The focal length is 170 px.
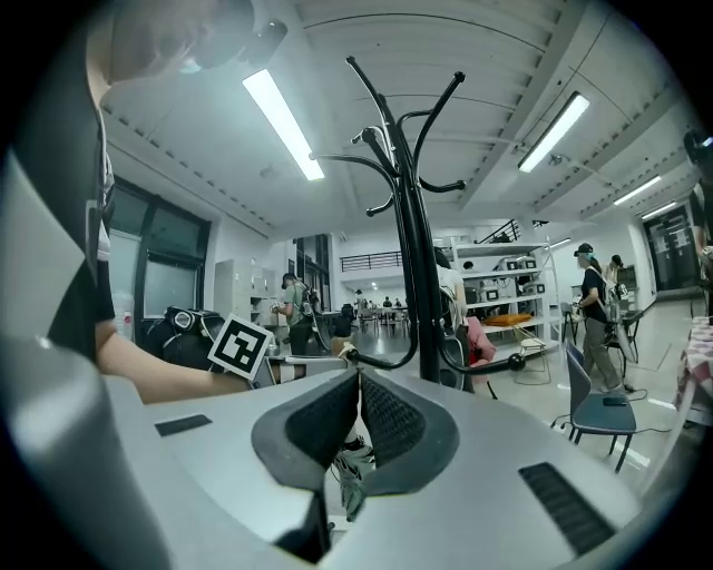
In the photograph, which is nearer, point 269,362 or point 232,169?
point 269,362

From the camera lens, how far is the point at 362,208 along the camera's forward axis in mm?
2871

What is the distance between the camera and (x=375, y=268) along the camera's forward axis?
14.183 ft

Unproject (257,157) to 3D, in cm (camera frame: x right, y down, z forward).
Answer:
(-117.1, -148.8, 149.5)

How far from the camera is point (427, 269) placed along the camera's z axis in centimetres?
25.6

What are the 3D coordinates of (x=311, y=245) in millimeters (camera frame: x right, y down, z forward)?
(-1199, -1018, 4068)

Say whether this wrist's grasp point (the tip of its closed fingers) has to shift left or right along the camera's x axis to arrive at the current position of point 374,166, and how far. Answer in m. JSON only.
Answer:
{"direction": "right", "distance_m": 0.039}

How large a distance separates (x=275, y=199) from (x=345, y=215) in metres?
1.252

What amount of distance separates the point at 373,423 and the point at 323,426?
0.104 feet

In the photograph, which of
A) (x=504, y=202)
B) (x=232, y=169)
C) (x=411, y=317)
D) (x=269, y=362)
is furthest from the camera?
(x=504, y=202)

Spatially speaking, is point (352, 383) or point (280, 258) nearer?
point (352, 383)

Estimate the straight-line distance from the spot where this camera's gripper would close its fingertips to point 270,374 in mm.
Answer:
148

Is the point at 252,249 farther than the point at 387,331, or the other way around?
the point at 387,331

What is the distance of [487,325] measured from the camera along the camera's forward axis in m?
2.158

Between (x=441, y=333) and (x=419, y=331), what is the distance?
0.036 m

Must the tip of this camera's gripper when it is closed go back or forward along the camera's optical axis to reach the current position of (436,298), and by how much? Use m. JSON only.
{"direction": "forward", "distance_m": 0.146}

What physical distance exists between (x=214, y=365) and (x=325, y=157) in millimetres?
451

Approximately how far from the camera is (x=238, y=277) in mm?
1939

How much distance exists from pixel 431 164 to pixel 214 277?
3.322 m

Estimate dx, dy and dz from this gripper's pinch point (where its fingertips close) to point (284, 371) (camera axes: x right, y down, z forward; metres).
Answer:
(-0.094, 0.063, 0.097)

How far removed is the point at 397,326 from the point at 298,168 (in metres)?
4.047

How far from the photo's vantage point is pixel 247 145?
129.2 cm

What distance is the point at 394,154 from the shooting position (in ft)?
0.928

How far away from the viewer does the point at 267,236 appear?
307.2 centimetres

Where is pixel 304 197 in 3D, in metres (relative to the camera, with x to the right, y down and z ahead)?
(-0.860, -1.396, 2.410)

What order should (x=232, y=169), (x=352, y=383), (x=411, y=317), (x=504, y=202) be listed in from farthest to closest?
(x=504, y=202) → (x=232, y=169) → (x=411, y=317) → (x=352, y=383)

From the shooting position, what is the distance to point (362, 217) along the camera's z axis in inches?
116.46
